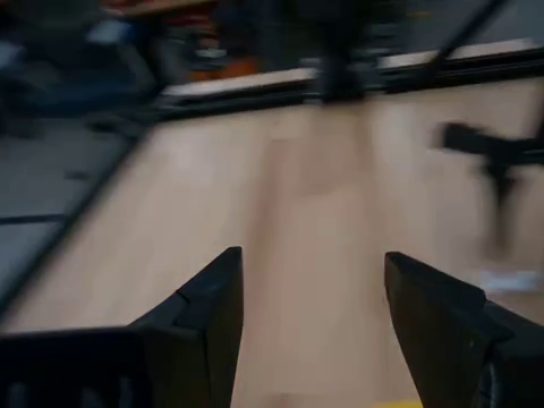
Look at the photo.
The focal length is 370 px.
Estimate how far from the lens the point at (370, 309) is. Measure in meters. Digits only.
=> 0.319
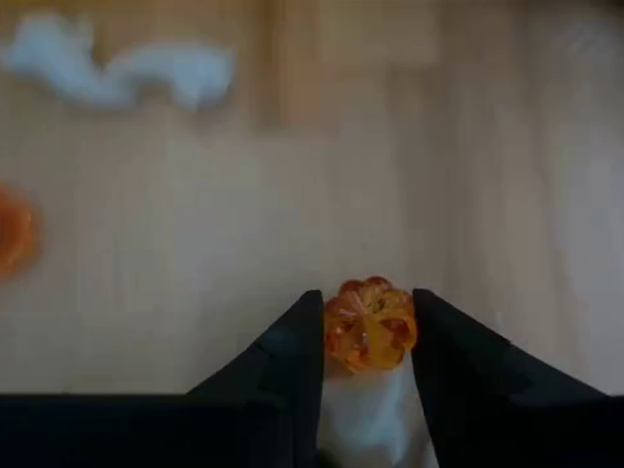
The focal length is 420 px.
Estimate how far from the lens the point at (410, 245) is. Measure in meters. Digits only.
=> 0.126
